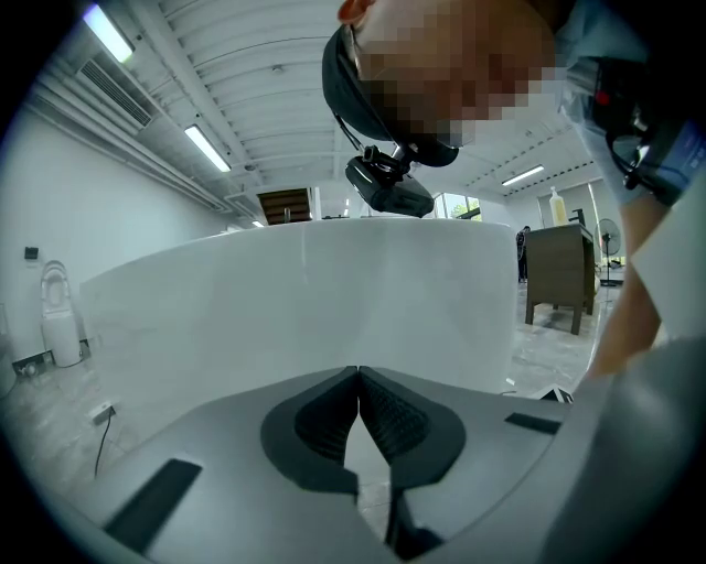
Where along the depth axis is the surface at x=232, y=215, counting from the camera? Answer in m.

Around 4.14 m.

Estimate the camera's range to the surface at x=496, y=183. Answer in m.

Around 3.37 m.

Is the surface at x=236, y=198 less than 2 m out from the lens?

Nope.

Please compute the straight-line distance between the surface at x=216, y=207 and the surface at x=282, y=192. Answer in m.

Around 1.76 m.

